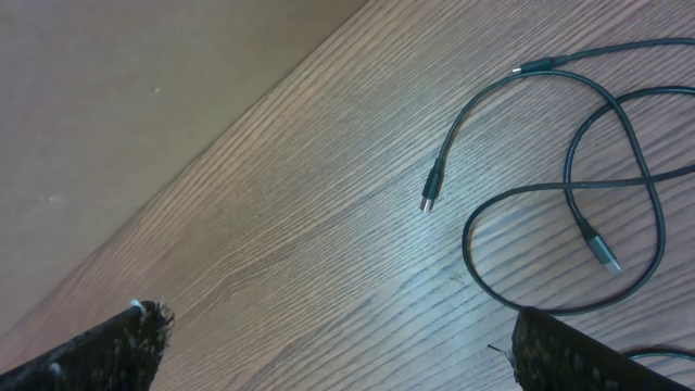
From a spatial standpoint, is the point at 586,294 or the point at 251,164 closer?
the point at 586,294

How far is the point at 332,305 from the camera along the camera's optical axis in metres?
0.367

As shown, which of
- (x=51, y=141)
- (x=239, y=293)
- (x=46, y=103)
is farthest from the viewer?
(x=239, y=293)

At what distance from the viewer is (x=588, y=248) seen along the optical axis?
0.278 meters

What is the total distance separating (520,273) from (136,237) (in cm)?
48.7

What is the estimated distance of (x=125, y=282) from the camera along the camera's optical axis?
0.501 m

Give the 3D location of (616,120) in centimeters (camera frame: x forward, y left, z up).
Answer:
(27.4, -21.4, 5.8)

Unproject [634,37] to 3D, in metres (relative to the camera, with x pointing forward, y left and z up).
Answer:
(0.272, -0.227, 0.122)

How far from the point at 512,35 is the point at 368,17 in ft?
0.465

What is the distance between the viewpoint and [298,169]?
0.391 m

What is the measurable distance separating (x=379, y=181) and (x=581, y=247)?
180mm

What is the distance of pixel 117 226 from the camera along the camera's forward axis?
504 millimetres

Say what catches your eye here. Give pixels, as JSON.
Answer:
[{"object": "cables", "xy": [565, 186]}]

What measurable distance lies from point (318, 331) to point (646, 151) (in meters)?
0.331

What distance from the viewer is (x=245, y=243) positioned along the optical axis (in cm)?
41.7

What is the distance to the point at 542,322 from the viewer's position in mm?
82

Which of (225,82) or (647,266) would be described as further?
(225,82)

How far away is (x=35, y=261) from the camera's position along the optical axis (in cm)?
47.8
